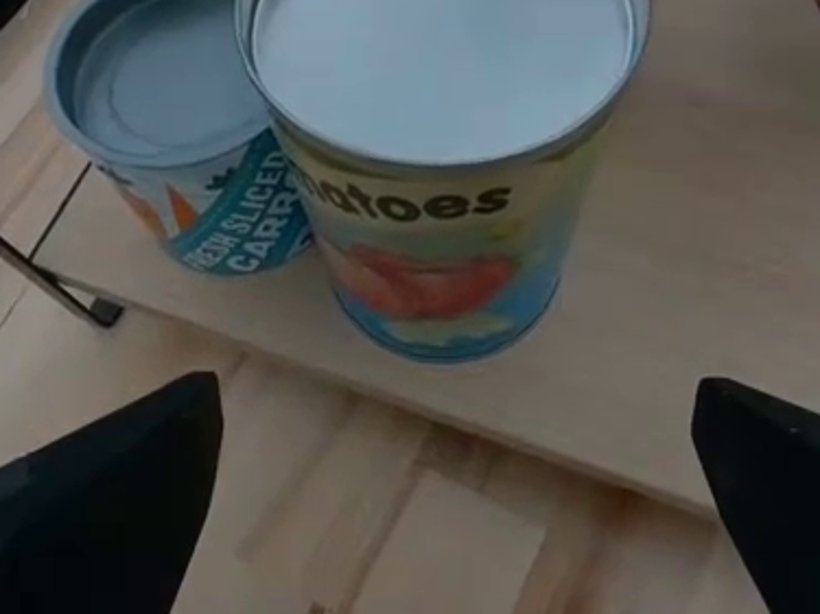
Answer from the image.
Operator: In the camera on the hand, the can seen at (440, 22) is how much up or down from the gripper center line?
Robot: Up: 5.7cm.
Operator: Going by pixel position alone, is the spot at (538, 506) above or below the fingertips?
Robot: Below.
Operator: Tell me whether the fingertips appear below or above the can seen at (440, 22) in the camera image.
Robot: Below.
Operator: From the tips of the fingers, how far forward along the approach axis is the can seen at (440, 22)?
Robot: 3.1cm.
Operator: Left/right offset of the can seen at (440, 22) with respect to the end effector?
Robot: Left: 0.5cm.
